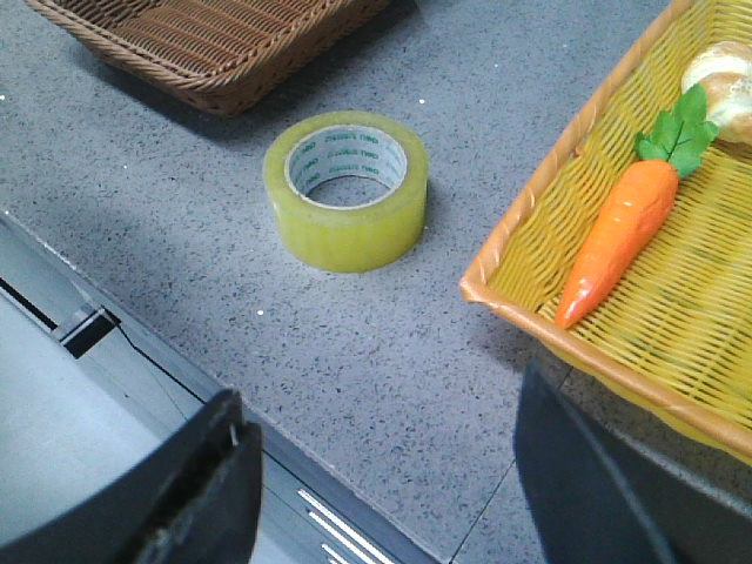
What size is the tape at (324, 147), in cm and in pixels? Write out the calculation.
Real size ≈ 10.2 cm
Edges: (267, 190), (425, 190)
Apparent size = 425 - 267 = 158 px
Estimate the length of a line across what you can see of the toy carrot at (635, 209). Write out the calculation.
Real size ≈ 3.7 cm
Edges: (610, 193), (661, 225)
Apparent size = sqrt((661 - 610)^2 + (225 - 193)^2) = 60 px
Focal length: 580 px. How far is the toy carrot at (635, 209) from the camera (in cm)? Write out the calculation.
Depth = focal length * real size / apparent size = 580 * 3.7 / 60 = 35.8 cm
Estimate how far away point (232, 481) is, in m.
0.100
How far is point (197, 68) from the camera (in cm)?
51.0
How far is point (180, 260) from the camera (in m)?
0.401
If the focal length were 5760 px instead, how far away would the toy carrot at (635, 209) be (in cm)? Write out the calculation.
Depth = focal length * real size / apparent size = 5760 * 3.7 / 60 = 355.2 cm
